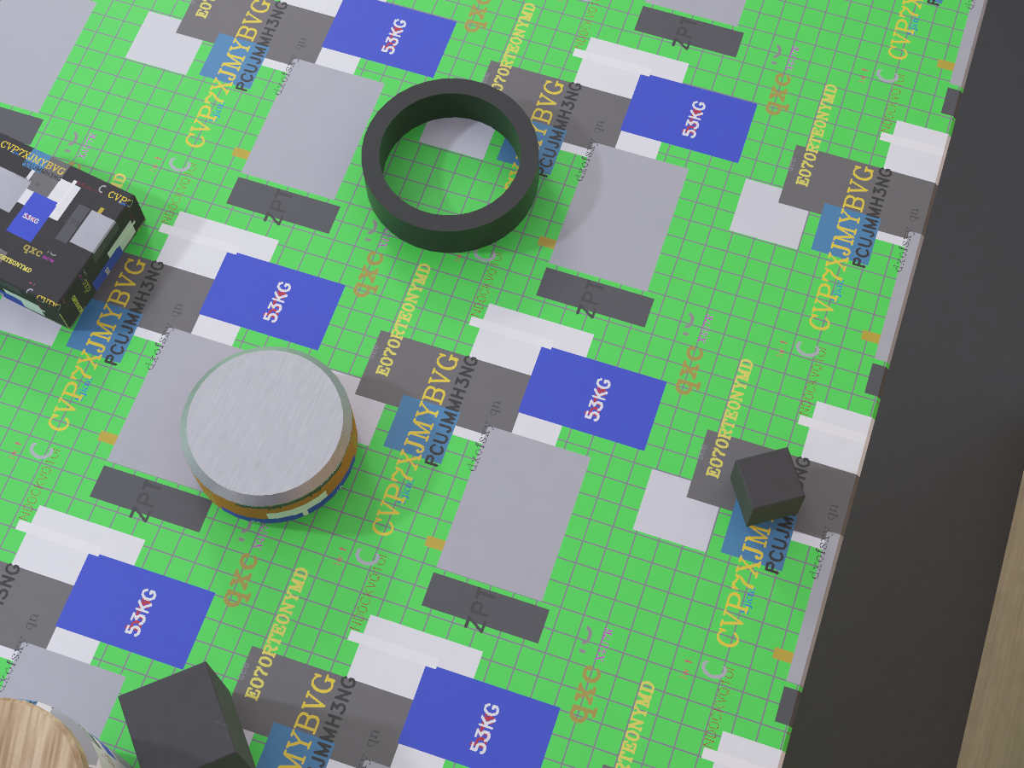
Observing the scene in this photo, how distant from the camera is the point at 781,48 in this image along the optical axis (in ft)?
2.995

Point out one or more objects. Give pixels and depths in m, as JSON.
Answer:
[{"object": "cube", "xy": [767, 486], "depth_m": 0.780}]

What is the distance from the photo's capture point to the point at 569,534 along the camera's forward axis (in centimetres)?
80.0

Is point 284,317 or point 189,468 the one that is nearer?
point 189,468

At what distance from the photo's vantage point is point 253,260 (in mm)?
863

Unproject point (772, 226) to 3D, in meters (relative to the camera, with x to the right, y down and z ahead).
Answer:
(0.141, -0.085, 0.867)

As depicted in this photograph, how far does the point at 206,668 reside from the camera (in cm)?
71.3

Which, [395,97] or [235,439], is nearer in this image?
[235,439]

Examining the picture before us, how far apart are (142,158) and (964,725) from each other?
1011mm

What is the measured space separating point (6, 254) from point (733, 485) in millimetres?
394

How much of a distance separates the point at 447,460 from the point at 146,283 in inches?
7.56

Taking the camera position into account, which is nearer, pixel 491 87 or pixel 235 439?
pixel 235 439

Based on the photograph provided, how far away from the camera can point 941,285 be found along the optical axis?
67.66 inches

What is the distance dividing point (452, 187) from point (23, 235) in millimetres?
229

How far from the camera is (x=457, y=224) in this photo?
0.843 metres

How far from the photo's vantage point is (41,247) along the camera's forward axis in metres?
0.836

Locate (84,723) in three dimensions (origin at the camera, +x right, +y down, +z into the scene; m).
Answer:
(-0.204, 0.162, 0.766)

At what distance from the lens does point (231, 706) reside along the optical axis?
2.468ft
